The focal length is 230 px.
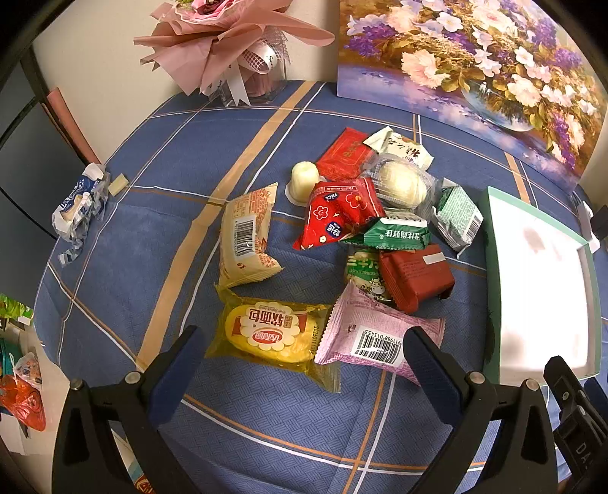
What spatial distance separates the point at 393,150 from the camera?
0.853ft

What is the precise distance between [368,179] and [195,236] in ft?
0.644

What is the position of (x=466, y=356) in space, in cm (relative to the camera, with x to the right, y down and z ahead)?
(15.4, 9.0, 16.7)

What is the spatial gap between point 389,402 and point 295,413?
0.079m

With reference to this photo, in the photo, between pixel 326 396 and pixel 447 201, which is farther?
pixel 447 201

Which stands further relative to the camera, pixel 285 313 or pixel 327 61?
pixel 327 61

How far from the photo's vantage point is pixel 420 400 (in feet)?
0.514

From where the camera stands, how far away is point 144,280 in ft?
0.742

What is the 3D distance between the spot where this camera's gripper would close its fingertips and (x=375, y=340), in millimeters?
53

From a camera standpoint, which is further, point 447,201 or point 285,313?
point 447,201

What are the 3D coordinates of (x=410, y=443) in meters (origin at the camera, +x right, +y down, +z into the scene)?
(0.093, 0.158, 0.140)

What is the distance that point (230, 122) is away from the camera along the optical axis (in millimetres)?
346

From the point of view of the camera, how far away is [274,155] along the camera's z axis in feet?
0.957

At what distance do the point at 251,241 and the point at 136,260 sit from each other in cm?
17.4

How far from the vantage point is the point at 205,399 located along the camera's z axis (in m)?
0.171

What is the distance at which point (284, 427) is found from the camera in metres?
0.158

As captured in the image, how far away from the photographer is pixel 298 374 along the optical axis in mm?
178

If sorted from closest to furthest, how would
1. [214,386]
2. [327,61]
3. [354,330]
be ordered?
[354,330] < [214,386] < [327,61]

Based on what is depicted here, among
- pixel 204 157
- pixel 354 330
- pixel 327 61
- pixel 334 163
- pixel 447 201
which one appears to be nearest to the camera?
pixel 354 330

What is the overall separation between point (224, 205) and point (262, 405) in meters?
0.218

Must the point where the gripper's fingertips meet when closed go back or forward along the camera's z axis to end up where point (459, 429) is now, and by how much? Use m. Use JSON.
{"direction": "back", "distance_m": 0.090}

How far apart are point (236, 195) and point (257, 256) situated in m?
0.117

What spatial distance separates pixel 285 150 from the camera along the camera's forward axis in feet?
0.969

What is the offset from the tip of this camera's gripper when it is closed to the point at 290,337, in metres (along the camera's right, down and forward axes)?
(-0.008, 0.018, 0.023)

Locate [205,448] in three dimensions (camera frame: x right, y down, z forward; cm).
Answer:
(-9.0, 17.3, 14.8)

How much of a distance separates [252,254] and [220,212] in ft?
0.333

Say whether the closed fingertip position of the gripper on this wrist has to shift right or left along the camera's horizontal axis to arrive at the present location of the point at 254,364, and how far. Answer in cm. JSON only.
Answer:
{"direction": "left", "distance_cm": 4.2}
